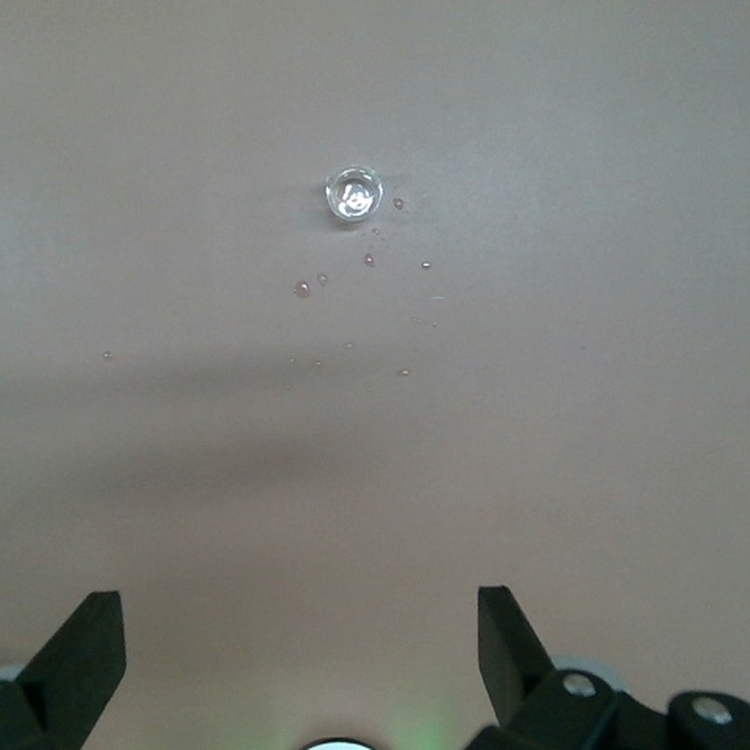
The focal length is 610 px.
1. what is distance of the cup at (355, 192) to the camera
About 60.1 centimeters
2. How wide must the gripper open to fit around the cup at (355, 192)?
About 5.6 centimeters
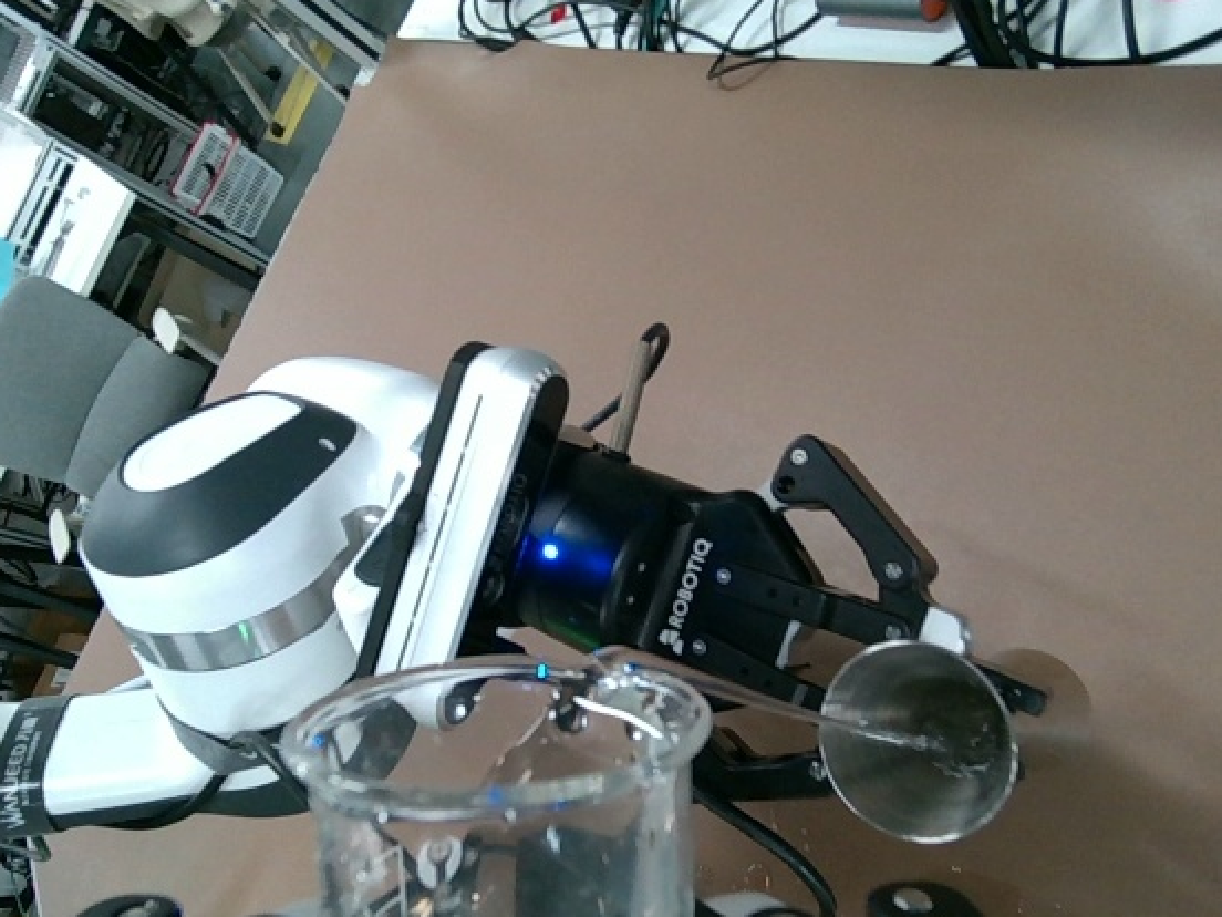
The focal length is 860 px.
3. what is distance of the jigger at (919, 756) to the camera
About 24.3 centimeters
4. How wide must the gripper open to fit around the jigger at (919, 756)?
About 5.2 centimeters
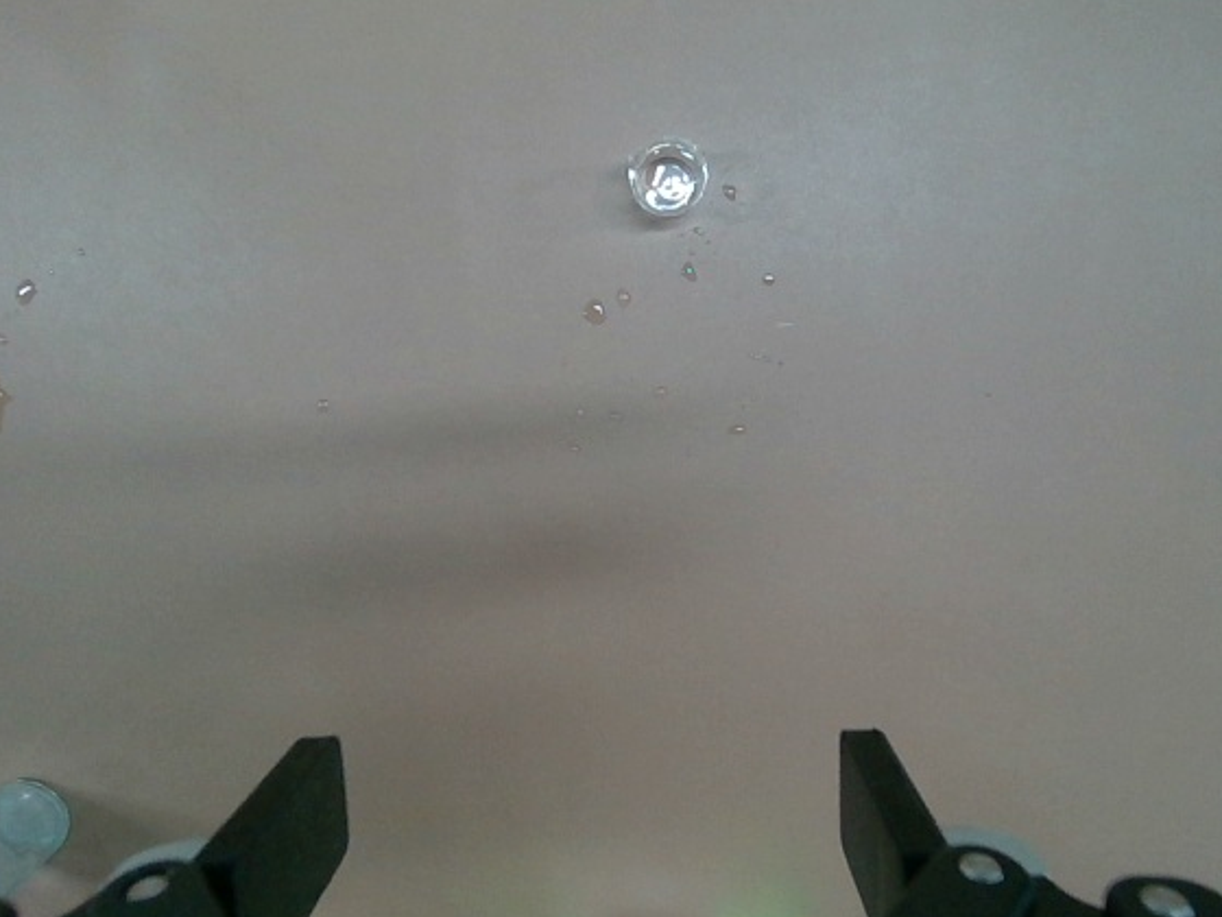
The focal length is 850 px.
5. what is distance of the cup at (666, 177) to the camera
About 59.9 centimeters
